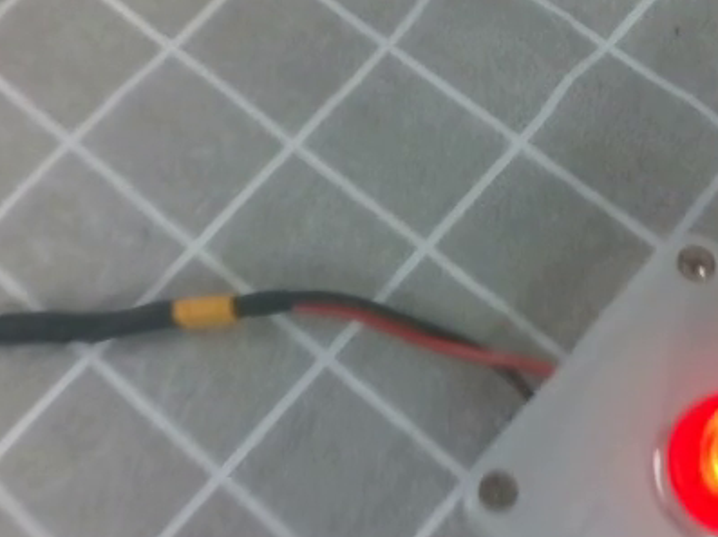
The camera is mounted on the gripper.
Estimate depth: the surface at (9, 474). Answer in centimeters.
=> 28.1cm
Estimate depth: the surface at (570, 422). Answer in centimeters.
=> 20.4cm
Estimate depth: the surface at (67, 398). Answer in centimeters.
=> 28.7cm
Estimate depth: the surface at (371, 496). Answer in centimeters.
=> 26.7cm
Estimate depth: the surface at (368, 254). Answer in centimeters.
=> 29.2cm
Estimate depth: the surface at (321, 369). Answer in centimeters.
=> 28.1cm
